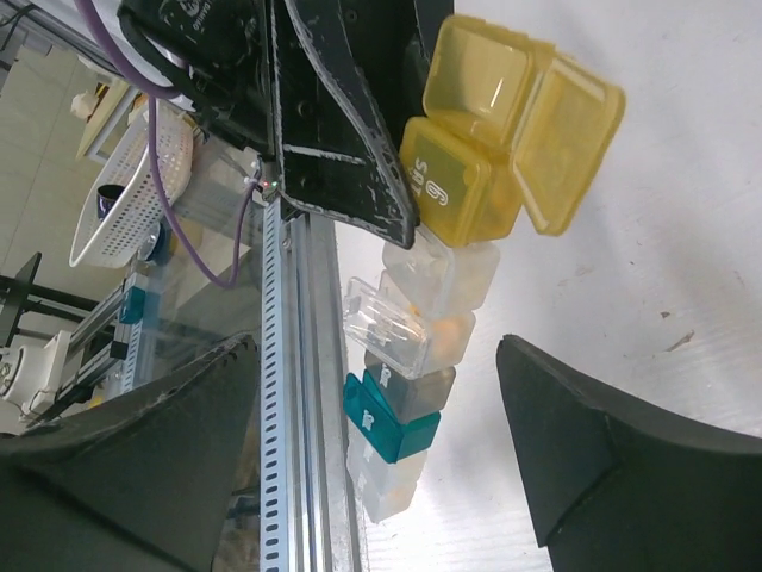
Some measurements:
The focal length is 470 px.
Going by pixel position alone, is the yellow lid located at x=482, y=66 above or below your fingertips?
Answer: Above
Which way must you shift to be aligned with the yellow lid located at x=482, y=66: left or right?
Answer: Right
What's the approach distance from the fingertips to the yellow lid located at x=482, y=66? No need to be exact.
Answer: Approximately 4 centimeters
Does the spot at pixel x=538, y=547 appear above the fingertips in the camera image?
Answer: No
